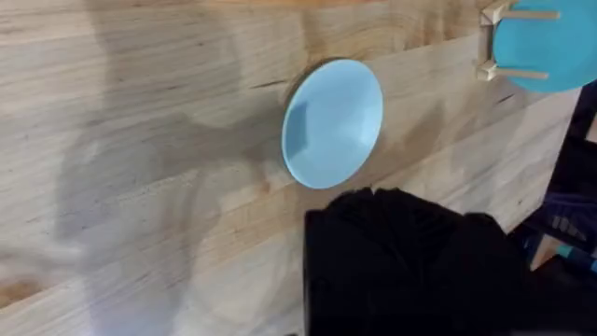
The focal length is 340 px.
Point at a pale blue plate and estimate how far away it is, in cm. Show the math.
Pixel: (334, 112)
Edge pixels: (316, 188), (348, 60)
Size in pixels = sqrt((348 - 316)**2 + (188 - 60)**2) = 132 px
Physical size ~ 11.2 cm
Depth = focal length * physical size / size in pixels = 340 * 11.2 / 132 = 28.8 cm
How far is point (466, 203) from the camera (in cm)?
54.7
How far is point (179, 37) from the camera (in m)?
0.20
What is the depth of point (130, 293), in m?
0.24
